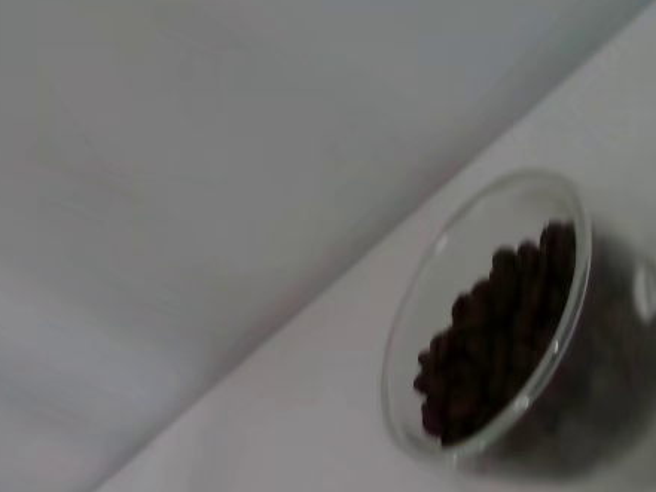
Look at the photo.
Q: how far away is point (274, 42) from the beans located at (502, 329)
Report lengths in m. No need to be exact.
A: 0.24 m.
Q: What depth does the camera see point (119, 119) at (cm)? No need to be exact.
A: 49 cm.
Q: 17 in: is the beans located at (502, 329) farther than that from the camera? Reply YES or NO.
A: NO.
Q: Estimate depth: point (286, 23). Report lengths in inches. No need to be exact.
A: 17 in.
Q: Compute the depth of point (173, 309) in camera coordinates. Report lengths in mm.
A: 610 mm.
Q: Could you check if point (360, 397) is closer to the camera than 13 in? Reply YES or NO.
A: NO.
